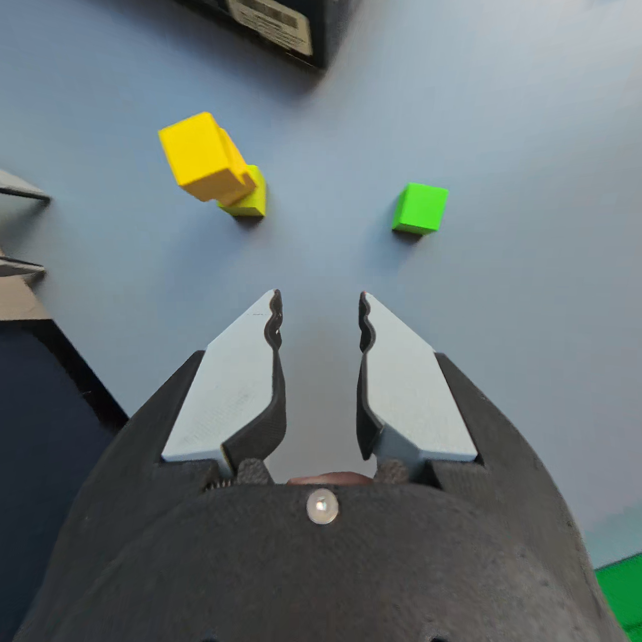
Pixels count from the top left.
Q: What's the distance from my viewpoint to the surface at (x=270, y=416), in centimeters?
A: 7
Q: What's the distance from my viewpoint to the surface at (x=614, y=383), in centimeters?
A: 21
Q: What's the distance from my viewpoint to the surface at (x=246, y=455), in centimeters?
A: 7
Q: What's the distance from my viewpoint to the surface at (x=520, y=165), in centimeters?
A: 19
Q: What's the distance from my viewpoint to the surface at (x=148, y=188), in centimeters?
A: 20
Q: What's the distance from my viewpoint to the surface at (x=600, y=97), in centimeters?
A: 18
